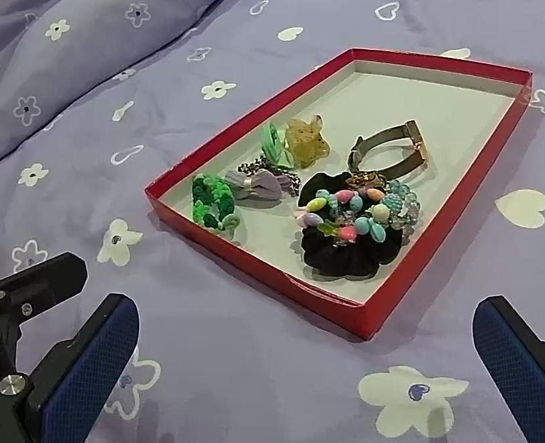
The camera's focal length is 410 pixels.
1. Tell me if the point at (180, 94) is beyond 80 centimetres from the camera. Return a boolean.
False
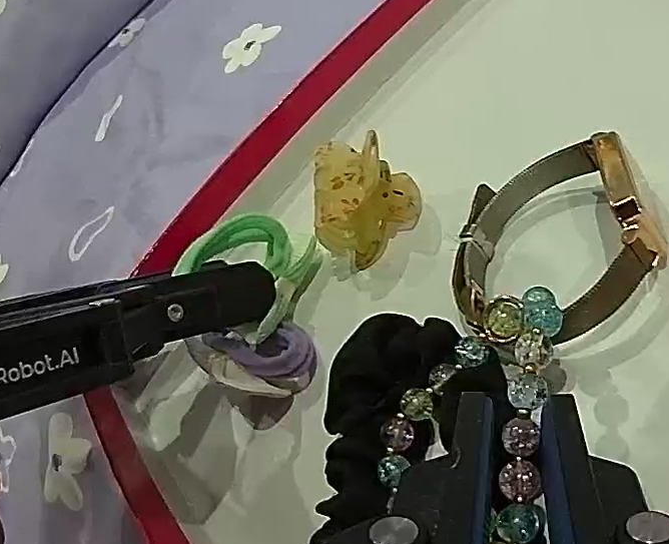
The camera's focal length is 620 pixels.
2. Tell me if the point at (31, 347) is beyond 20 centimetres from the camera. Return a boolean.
False
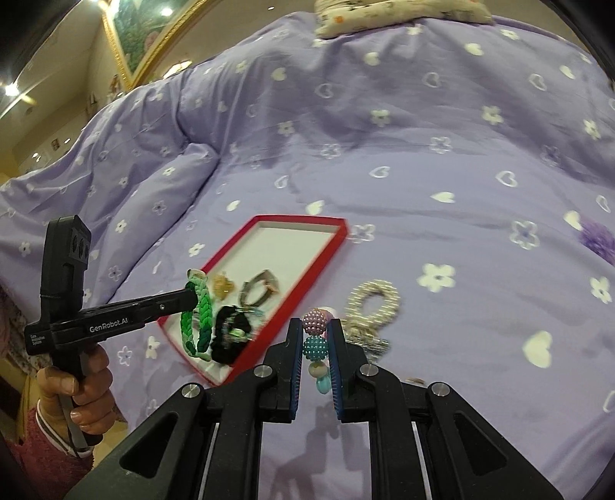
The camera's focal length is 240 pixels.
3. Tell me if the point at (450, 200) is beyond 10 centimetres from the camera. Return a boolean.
True
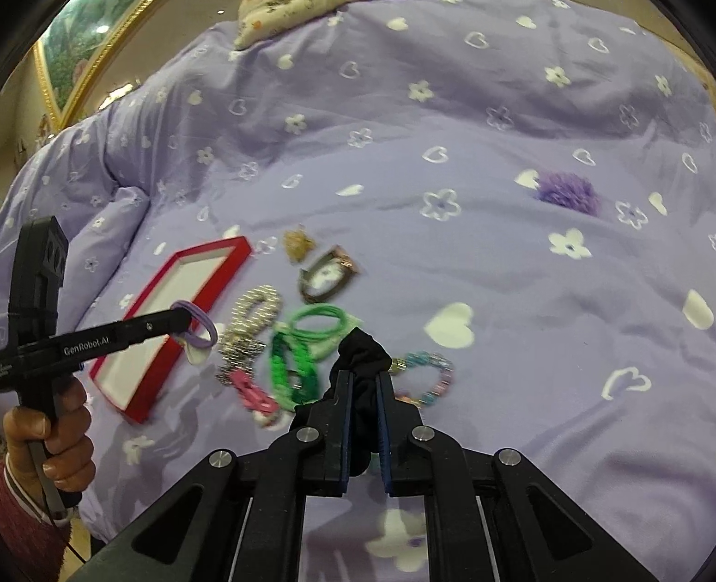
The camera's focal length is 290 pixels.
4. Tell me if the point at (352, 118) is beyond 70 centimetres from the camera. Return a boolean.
False
